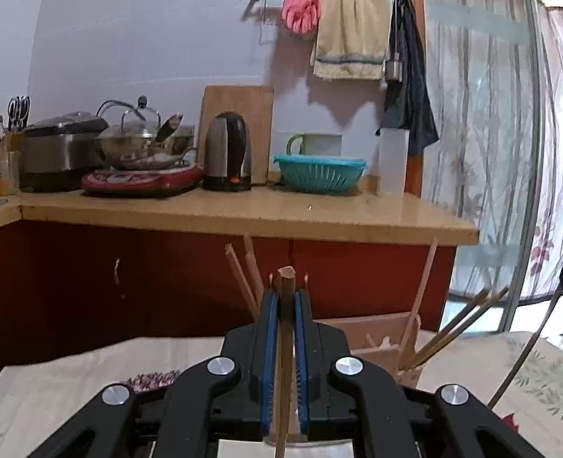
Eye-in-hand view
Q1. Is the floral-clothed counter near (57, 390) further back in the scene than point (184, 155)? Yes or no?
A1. No

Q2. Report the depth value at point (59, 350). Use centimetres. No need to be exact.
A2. 80

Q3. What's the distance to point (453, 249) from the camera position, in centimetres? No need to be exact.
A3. 68

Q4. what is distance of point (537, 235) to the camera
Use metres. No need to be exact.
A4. 1.33

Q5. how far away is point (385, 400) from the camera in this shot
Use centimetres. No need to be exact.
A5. 7

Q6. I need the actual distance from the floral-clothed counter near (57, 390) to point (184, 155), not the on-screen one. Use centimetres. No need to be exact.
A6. 84

